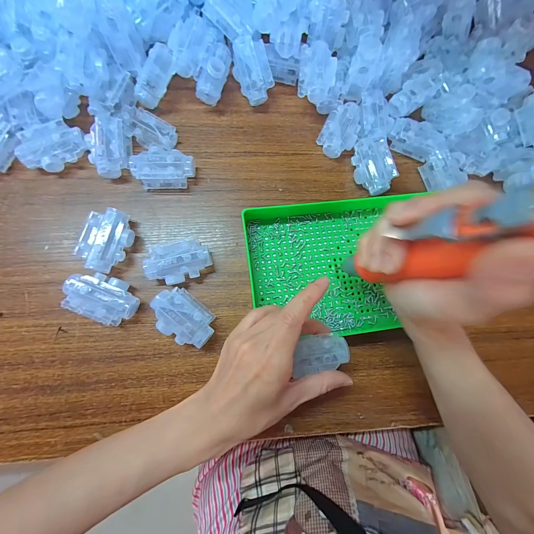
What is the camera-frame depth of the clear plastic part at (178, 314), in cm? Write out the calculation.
Opposite edges: (155, 296), (208, 341)
Actual size parallel to the image plane ≈ 7.4 cm
Size in pixels = √((208 − 155)² + (341 − 296)²) = 70 px
Focal length ≈ 250 px
Depth = focal length × actual size ÷ size in pixels = 250 × 7.4 ÷ 70 = 26.4 cm
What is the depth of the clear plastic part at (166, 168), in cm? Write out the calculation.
Opposite edges: (129, 169), (195, 167)
Actual size parallel to the image plane ≈ 7.8 cm
Size in pixels = √((195 − 129)² + (169 − 167)²) = 66 px
Depth = focal length × actual size ÷ size in pixels = 250 × 7.8 ÷ 66 = 29.5 cm
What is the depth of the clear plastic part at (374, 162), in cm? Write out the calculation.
Opposite edges: (373, 136), (373, 195)
Actual size parallel to the image plane ≈ 7.6 cm
Size in pixels = 195 − 136 = 59 px
Depth = focal length × actual size ÷ size in pixels = 250 × 7.6 ÷ 59 = 32.2 cm
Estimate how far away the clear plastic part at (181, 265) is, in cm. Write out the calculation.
Opposite edges: (143, 269), (210, 255)
Actual size parallel to the image plane ≈ 7.8 cm
Size in pixels = √((210 − 143)² + (269 − 255)²) = 68 px
Depth = focal length × actual size ÷ size in pixels = 250 × 7.8 ÷ 68 = 28.7 cm
